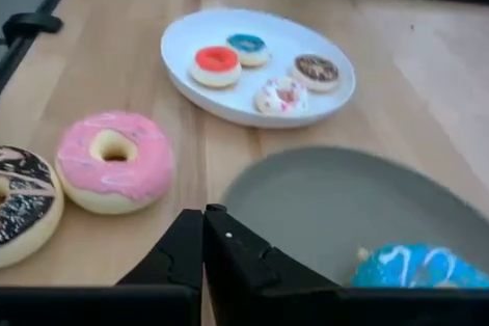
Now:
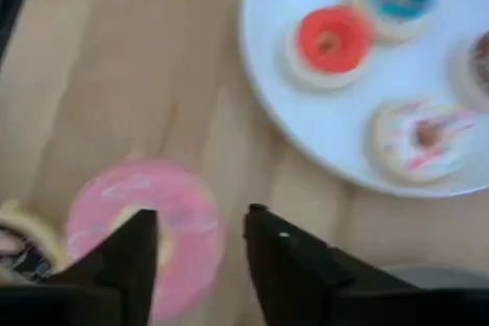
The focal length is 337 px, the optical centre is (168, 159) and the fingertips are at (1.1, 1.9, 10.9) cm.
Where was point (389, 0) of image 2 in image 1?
[242, 46]
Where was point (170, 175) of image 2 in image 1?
[129, 113]
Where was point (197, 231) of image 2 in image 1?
[152, 138]
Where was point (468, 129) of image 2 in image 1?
[303, 90]
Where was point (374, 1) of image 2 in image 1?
[235, 47]
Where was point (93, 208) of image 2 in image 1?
[79, 131]
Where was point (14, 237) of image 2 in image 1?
[15, 151]
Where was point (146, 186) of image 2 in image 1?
[113, 118]
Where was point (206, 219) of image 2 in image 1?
[157, 133]
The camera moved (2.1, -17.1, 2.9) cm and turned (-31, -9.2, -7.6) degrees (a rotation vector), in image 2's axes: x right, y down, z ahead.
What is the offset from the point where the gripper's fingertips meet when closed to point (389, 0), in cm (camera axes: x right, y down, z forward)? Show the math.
In image 1: (242, 46)
Lens distortion: small
With the camera's turn undone = (242, 46) rotated by (31, 9.2, 7.6) degrees = (393, -232)
Parallax in y = -232 - 0 = -232 px
Pixels from centre = -232 - 159 = -391 px
Depth = (focal length × move down - pixels from centre × move ahead) / parallax = (337 × (-17.1) - (-391) × 2.9) / (-232) = (-5762.7 - (-1133.9)) / (-232) = -4628.8 / (-232) = 20.0 cm
Right of the camera ≈ 13.3 cm
Down from the camera ≈ -9.6 cm
Offset = (right, down, depth) - fingertips = (13.3, -9.6, 20.0) - (1.1, 1.9, 10.9) = (12.2, -11.5, 9.1) cm
Would the fingertips close on that exact spot? no
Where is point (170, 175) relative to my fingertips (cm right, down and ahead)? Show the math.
In image 1: (129, 113)
Lens distortion: small
With the camera's turn undone = (129, 113) rotated by (31, 9.2, 7.6) degrees = (204, -113)
Parallax in y = -113 - 175 = -288 px
Pixels from centre = -113 - 159 = -272 px
Depth = (focal length × move down - pixels from centre × move ahead) / parallax = (337 × (-17.1) - (-272) × 2.9) / (-288) = (-5762.7 - (-788.8)) / (-288) = -4973.9 / (-288) = 17.3 cm
Right of the camera = (x - centre x) × depth / focal length = (170 - 168) × 17.3 / 337 = 0.1 cm
Down from the camera = (y - centre y) × depth / focal length = (175 - 159) × 17.3 / 337 = 0.8 cm
Offset = (right, down, depth) - fingertips = (0.1, 0.8, 17.3) - (1.1, 1.9, 10.9) = (-1.0, -1.1, 6.4) cm
Would the fingertips close on that exact spot? no
